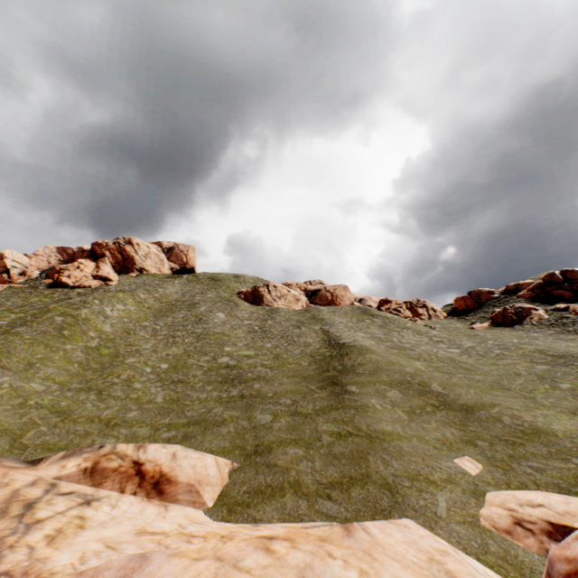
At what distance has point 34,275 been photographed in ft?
213

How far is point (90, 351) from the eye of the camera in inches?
1112

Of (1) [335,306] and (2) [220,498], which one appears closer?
(2) [220,498]

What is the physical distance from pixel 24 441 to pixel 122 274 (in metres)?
63.6

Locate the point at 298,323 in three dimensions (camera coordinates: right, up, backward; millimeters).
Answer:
(1409, -5166, -42938)

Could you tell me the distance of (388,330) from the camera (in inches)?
1519

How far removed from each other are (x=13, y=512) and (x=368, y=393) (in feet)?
57.0

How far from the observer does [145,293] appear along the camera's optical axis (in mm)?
56188

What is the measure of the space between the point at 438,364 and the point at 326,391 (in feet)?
39.8

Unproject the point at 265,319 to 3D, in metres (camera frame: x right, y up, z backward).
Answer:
(-3.92, -4.96, -47.38)

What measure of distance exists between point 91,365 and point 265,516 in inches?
925

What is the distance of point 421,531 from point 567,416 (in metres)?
17.8

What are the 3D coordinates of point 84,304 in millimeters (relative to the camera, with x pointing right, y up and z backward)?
(-26101, -2017, -36875)

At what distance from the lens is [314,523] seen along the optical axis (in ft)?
31.2

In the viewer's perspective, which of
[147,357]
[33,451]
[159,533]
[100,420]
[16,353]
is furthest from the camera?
[147,357]

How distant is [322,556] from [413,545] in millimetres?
1496

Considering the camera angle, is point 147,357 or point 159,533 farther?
point 147,357

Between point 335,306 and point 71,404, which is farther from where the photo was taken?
point 335,306

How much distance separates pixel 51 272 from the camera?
65.4 m

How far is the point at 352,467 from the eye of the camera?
12188 millimetres

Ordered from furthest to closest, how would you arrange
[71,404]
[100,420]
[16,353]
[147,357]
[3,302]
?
[3,302] → [147,357] → [16,353] → [71,404] → [100,420]

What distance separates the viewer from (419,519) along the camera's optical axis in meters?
9.45

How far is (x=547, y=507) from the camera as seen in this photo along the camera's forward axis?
31.3ft
